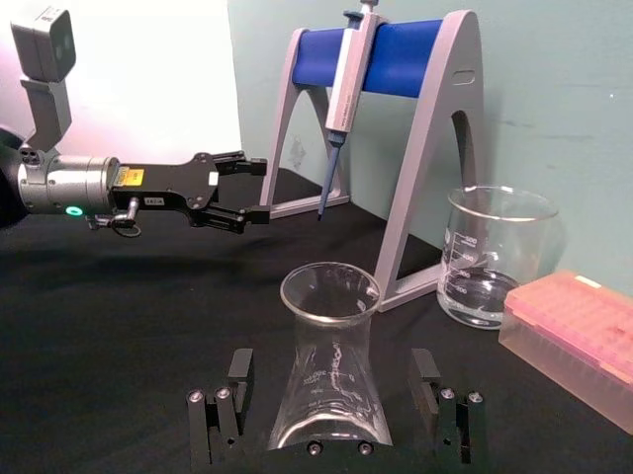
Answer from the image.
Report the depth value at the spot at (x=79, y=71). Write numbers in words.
Eighty-eight centimetres.
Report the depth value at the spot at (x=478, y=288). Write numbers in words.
Thirty-six centimetres.
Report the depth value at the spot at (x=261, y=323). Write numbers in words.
Thirty-eight centimetres.
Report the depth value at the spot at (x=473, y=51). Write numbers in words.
Thirty-three centimetres.
